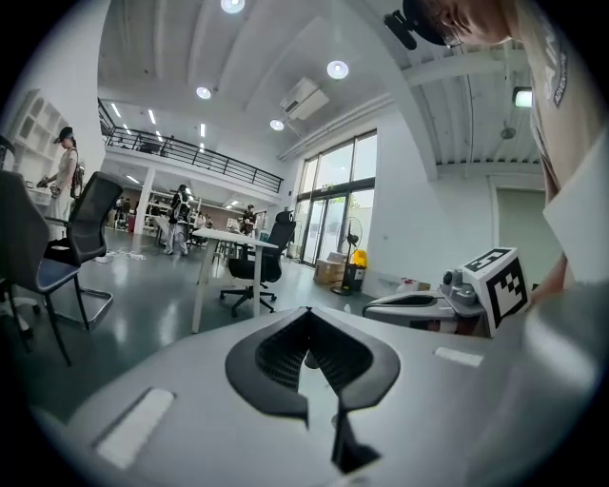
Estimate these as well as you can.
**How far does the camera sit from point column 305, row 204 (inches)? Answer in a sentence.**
Point column 305, row 204 has a depth from the camera of 203.5 in.

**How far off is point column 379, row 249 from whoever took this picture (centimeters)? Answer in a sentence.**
Along the camera's viewing axis, point column 379, row 249 is 272.6 cm out.

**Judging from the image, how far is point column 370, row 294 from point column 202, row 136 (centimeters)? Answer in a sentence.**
As the crow flies, point column 370, row 294 to point column 202, row 136 is 800.5 cm.

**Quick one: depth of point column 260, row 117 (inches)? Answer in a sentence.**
Point column 260, row 117 has a depth from the camera of 176.8 in.

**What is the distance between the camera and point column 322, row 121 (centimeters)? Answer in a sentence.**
The z-distance from the camera to point column 322, row 121 is 433.8 cm.

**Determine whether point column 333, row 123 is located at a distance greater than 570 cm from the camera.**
no

